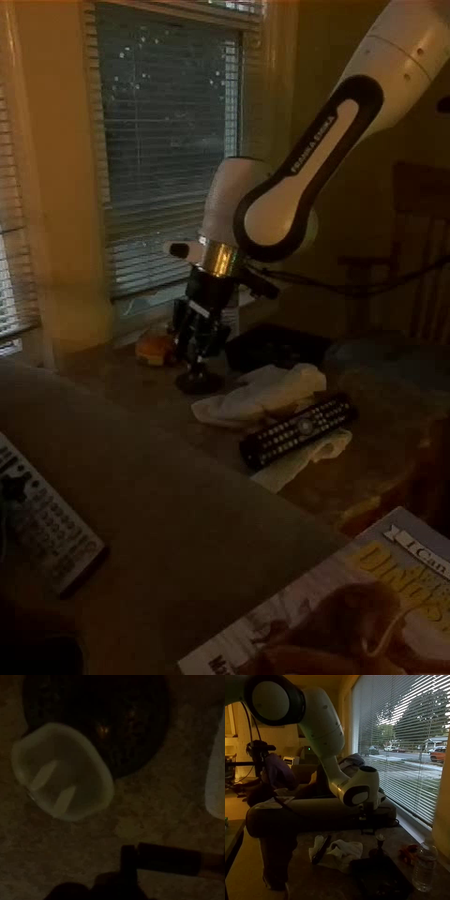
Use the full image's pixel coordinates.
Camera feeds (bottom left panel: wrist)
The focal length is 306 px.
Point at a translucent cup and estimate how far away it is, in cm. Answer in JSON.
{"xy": [61, 771], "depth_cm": 12.1}
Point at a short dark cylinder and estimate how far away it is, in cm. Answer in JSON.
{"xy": [168, 859], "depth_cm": 16.3}
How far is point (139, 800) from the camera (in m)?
0.232
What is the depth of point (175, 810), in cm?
23.5
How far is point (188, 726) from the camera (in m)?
0.197
